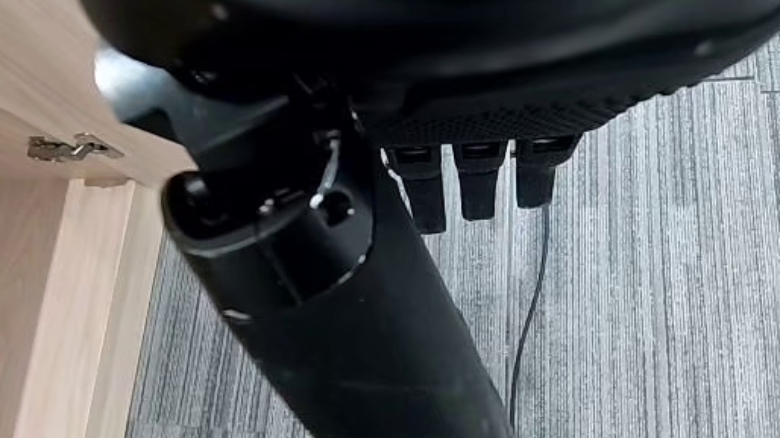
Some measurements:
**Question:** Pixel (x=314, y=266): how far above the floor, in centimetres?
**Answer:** approx. 51 centimetres

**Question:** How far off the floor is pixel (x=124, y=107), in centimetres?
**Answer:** approx. 52 centimetres

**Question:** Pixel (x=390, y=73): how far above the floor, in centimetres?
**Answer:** approx. 53 centimetres

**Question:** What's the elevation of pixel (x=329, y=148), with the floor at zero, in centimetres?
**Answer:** approx. 52 centimetres

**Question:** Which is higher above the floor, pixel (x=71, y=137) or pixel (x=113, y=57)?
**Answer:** pixel (x=113, y=57)

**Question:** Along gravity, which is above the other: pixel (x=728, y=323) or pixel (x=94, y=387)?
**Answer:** pixel (x=94, y=387)

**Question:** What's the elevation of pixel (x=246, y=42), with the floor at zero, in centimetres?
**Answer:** approx. 53 centimetres

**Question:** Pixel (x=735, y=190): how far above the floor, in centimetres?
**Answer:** approx. 0 centimetres

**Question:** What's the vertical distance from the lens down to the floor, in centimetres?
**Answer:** approx. 57 centimetres

